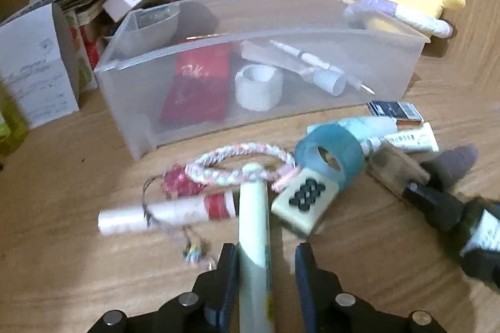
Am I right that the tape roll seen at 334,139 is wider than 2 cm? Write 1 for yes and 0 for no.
1

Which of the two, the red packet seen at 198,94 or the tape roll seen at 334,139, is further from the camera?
red packet

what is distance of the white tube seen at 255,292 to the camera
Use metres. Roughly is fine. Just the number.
0.11

